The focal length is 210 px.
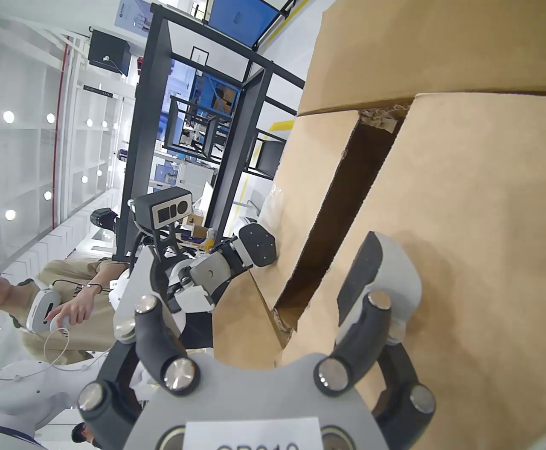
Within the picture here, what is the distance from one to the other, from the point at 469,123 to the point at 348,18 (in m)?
0.187

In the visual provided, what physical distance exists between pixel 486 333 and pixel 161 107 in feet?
3.241

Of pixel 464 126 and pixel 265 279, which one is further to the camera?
pixel 265 279

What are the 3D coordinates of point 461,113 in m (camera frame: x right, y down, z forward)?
(0.107, -0.060, 0.105)

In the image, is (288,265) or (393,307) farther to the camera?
(288,265)

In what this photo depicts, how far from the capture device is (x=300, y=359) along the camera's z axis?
63 millimetres

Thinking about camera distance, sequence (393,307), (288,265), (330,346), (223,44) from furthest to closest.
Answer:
1. (223,44)
2. (288,265)
3. (330,346)
4. (393,307)

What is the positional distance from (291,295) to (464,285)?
0.196m

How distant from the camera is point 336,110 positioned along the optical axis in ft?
0.683

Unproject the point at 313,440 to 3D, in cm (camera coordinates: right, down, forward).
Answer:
(1.0, 5.0, 4.5)

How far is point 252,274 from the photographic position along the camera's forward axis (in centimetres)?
31.6

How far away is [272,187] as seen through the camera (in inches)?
12.23

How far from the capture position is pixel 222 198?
83.8cm

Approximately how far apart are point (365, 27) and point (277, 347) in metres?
0.327

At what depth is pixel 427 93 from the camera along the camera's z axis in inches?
4.79

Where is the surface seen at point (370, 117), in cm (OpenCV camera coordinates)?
(8.8, -9.1, 17.3)

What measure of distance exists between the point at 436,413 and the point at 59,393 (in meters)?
0.612

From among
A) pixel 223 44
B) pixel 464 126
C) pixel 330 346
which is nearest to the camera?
pixel 464 126

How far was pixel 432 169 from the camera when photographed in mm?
119

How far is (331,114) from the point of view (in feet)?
0.697

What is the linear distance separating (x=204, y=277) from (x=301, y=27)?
3.229 meters

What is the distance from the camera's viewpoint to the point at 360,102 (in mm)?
174

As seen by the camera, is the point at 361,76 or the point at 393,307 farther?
the point at 361,76
